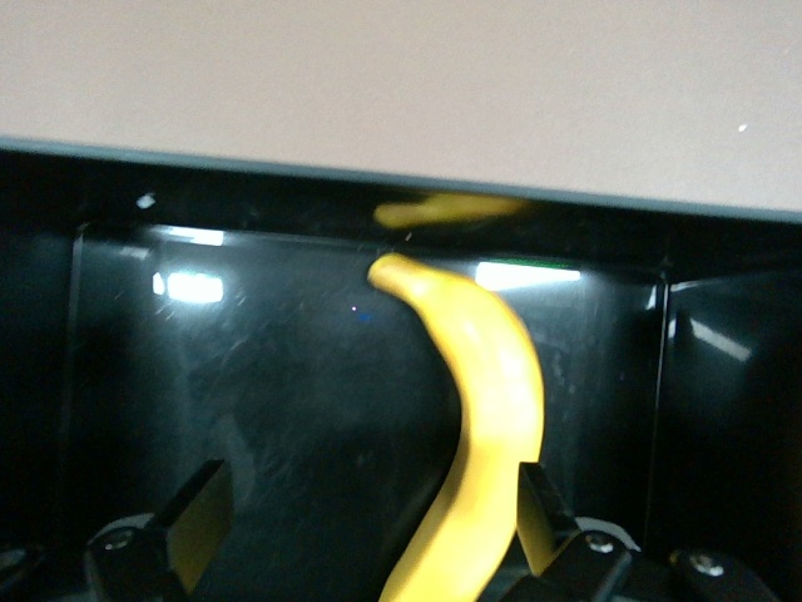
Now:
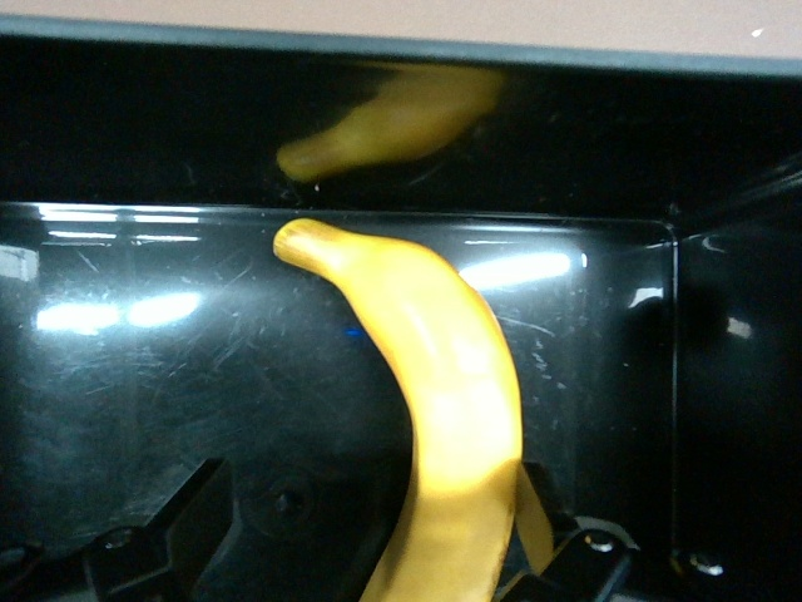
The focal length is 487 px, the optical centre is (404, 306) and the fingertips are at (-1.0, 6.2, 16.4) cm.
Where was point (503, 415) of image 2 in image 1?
[531, 412]
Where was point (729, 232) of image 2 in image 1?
[708, 285]
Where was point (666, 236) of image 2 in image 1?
[659, 281]
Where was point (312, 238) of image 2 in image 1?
[398, 271]
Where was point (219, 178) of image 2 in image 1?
[328, 222]
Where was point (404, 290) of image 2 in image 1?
[466, 315]
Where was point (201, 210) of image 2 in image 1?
[311, 240]
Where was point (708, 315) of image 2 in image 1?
[689, 340]
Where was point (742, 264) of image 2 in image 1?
[716, 308]
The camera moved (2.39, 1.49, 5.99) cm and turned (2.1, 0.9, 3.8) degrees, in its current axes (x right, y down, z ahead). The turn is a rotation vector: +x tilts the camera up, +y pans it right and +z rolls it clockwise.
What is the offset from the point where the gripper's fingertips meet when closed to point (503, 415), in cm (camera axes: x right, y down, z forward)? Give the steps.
Match in image 1: (531, 412)
Lens distortion: small
Corrected for the turn = (531, 412) rotated by (-2.1, -0.9, -3.8) degrees = (531, 422)
Shift in x = 531 − 503 = 28 px
Pixels from centre = 531 − 404 = 127 px
Depth = (focal length × move right − pixels from centre × move ahead) / shift = (487 × 2.39 − 127 × 5.99) / 28 = (1163.93 − 760.73) / 28 = 403.2 / 28 = 14.4 cm
Right of the camera = (x − centre x) × depth / focal length = (503 − 404) × 14.4 / 487 = 2.9 cm
Down from the camera = (y − centre y) × depth / focal length = (415 − 306) × 14.4 / 487 = 3.2 cm
From the fingertips = (right, down, depth) − fingertips = (2.9, 3.2, 14.4) − (-1.0, 6.2, 16.4) = (3.9, -3.0, -2.0) cm
If I closed now, would that point be between the fingertips? no
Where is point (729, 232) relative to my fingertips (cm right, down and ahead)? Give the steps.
Match in image 1: (708, 285)
Lens distortion: small
Corrected for the turn = (708, 285) rotated by (-2.1, -0.9, -3.8) degrees = (696, 283)
Shift in y = 283 − 232 = 51 px
Pixels from centre = 283 − 306 = -23 px
Depth = (focal length × move down − pixels from centre × move ahead) / shift = (487 × 1.49 − (-23) × 5.99) / 51 = (725.63 − (-137.77)) / 51 = 863.4 / 51 = 16.9 cm
Right of the camera = (x − centre x) × depth / focal length = (729 − 404) × 16.9 / 487 = 11.3 cm
Down from the camera = (y − centre y) × depth / focal length = (232 − 306) × 16.9 / 487 = -2.6 cm
From the fingertips = (right, down, depth) − fingertips = (11.3, -2.6, 16.9) − (-1.0, 6.2, 16.4) = (12.3, -8.8, 0.5) cm
If I closed now, would that point be between the fingertips? no
